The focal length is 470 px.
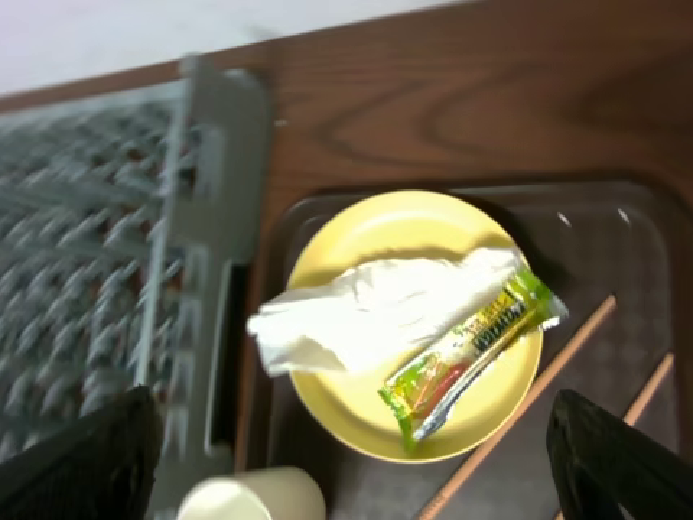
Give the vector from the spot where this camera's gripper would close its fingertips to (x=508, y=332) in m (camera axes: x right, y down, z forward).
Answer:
(0.099, 0.010, 0.192)

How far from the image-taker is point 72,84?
1.825ft

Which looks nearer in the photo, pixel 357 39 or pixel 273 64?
pixel 357 39

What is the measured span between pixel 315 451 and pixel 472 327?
6.09 inches

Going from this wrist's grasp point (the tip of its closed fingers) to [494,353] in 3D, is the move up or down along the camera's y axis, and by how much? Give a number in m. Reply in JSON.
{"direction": "down", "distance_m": 0.023}

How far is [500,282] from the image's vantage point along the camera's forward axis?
0.967ft

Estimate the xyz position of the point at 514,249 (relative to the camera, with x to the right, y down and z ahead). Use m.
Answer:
(0.107, -0.007, 0.297)

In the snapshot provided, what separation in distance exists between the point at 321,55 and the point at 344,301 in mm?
232

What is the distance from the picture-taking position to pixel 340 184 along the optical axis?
0.388 meters

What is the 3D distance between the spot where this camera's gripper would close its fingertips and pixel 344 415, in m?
0.261

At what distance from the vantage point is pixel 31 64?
20.61 inches

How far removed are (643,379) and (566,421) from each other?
9.30 inches

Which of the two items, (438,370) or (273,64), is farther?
(273,64)

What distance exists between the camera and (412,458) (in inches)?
12.18

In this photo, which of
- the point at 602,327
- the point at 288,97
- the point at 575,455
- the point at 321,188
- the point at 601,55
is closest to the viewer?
the point at 575,455

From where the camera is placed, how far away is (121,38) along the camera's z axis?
0.461m

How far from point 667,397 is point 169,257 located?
1.077 feet

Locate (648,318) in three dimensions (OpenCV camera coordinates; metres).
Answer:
(0.184, 0.036, 0.282)

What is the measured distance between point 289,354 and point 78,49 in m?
0.401

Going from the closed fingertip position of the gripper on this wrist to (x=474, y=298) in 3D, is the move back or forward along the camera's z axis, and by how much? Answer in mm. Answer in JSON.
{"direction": "forward", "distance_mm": 208}

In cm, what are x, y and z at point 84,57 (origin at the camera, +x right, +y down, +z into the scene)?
(-28.1, -21.8, 49.9)

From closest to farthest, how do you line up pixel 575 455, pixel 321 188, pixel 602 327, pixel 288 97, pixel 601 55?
pixel 575 455 < pixel 602 327 < pixel 601 55 < pixel 321 188 < pixel 288 97

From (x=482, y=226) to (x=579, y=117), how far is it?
0.341 feet

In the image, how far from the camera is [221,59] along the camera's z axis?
46.8 centimetres

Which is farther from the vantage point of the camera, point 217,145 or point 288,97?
point 288,97

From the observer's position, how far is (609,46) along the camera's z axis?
1.056 ft

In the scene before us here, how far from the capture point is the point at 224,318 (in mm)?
376
